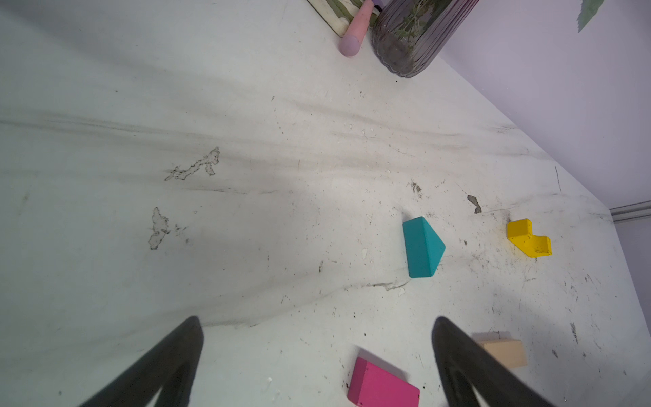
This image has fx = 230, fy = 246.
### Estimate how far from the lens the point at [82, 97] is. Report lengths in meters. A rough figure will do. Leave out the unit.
0.17

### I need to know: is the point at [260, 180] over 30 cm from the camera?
no

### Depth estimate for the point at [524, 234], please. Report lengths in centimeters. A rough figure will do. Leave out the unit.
34

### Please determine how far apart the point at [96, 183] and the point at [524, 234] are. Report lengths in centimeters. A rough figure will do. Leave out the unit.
50

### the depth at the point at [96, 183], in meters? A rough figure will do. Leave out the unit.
0.16

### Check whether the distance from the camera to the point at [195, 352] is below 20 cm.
yes

